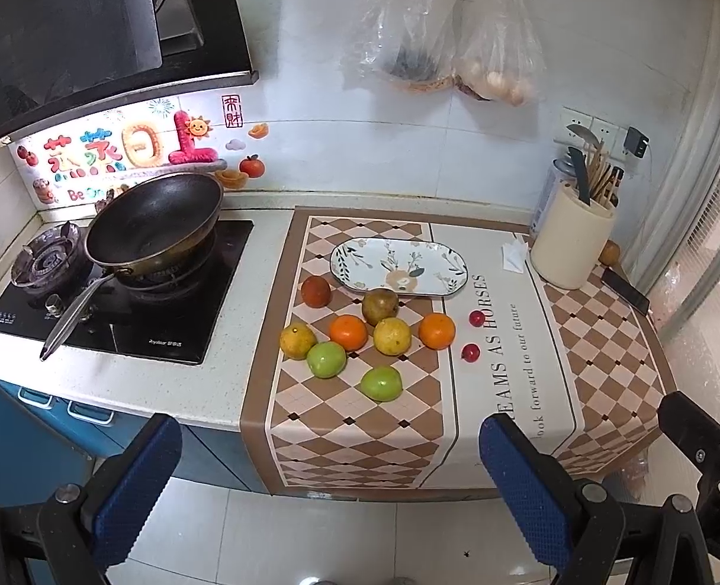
point x=511, y=294 distance from viewpoint - 723 mm
point x=112, y=227 depth - 652 mm
point x=131, y=142 z distance from camera - 729 mm
point x=380, y=444 camera depth - 520 mm
